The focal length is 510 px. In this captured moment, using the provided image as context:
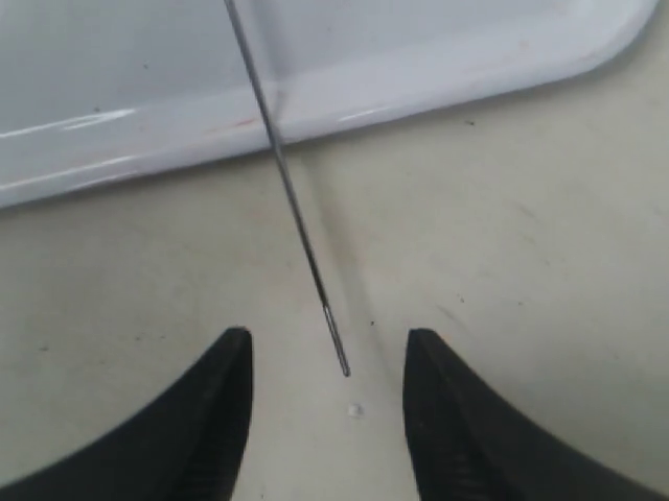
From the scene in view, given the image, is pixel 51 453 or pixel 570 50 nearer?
pixel 570 50

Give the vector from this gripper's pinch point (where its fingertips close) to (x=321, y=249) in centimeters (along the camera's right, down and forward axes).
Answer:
(-0.3, -2.5, 4.1)

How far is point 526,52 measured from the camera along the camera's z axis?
14.4cm

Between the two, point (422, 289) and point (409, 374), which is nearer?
point (409, 374)

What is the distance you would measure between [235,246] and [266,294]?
0.018 m

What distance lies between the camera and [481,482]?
0.226ft

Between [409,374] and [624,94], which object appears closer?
[409,374]

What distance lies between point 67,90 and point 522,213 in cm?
13.9

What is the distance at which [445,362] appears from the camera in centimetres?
9.9

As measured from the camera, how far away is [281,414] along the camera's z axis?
17.2cm

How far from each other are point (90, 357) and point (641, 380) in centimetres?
18.0

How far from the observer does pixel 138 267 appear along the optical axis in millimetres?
160

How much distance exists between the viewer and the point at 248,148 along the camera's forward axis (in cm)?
14.5

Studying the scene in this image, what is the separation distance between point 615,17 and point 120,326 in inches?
6.74

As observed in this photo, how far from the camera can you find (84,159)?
146mm

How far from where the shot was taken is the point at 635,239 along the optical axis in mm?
164

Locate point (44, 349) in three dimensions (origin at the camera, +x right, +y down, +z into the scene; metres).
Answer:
(-0.091, 0.038, 0.165)

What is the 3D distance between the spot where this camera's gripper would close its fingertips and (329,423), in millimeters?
63

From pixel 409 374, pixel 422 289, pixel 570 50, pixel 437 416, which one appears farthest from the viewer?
pixel 422 289

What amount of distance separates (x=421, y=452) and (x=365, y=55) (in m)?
0.105

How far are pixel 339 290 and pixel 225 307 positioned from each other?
0.037 meters

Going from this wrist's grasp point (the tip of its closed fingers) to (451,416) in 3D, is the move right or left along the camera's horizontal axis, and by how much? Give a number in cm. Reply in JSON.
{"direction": "right", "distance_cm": 2.0}

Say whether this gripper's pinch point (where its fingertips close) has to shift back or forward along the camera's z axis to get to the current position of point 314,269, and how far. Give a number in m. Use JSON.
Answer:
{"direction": "forward", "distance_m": 0.042}

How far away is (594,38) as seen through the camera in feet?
0.470

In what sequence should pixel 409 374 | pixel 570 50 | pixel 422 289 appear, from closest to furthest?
pixel 409 374 → pixel 570 50 → pixel 422 289

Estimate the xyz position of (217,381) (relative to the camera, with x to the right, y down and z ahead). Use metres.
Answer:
(-0.020, 0.026, 0.090)

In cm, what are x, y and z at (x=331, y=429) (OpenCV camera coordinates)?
(0.0, 6.7, 17.4)
